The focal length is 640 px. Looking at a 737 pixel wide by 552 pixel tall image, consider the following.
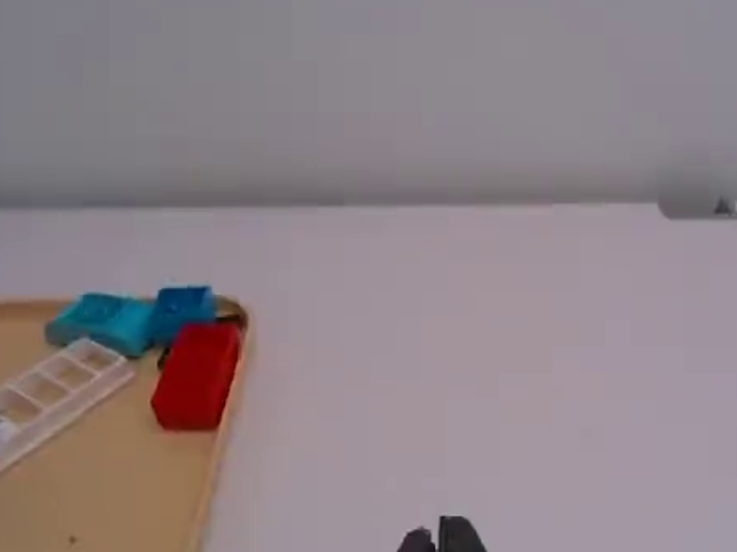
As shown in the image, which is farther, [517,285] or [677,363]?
[517,285]

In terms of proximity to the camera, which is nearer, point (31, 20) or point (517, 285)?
point (517, 285)

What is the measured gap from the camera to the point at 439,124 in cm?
54.5

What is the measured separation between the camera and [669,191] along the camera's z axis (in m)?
0.566

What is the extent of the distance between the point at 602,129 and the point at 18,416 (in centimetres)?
47.4

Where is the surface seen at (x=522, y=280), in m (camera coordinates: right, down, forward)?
(0.111, 0.004, 0.452)

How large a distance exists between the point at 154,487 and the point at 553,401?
0.216 meters

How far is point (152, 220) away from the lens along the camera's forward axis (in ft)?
1.817

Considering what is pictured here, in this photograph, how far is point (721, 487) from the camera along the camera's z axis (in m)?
0.293

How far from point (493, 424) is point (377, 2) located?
333 mm

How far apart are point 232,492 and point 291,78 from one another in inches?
13.45

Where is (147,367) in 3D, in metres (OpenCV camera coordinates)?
(-0.131, 0.055, 0.391)

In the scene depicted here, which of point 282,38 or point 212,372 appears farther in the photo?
point 282,38

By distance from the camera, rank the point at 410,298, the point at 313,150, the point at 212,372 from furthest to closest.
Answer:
the point at 313,150
the point at 410,298
the point at 212,372

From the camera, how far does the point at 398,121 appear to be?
1.791ft

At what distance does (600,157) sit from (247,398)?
1.225 feet

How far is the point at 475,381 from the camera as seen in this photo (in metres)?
0.368

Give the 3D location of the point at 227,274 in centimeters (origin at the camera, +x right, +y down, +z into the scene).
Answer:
(-10.2, 0.0, 48.0)

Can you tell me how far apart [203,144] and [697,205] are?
0.437 meters

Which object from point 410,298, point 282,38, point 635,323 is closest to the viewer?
point 635,323

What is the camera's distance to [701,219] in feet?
1.719

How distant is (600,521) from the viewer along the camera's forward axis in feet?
0.930

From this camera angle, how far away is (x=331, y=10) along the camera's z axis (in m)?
0.502
